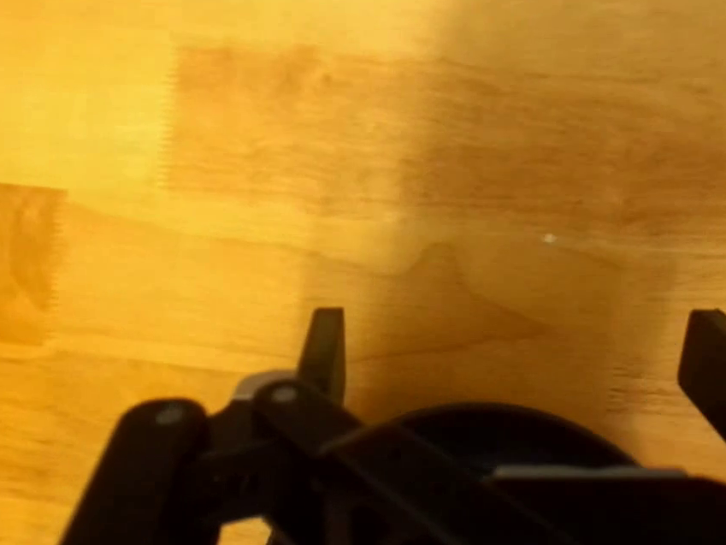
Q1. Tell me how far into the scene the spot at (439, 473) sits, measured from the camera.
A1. 8.7 cm.

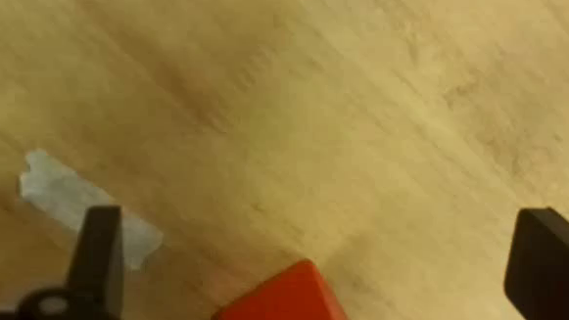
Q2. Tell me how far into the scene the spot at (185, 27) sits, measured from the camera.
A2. 18.3 cm.

